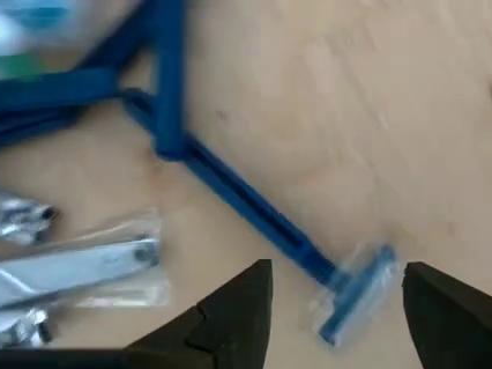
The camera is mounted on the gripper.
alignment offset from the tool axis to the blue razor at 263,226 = Left: 2.4 centimetres and up: 0.0 centimetres.
